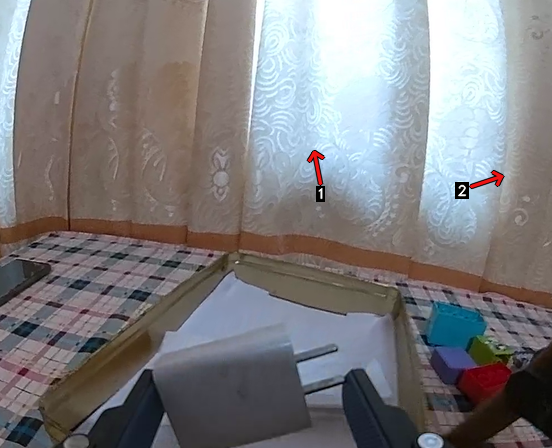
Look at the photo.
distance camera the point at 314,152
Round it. 0.53 m
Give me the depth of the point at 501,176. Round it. 0.47 m
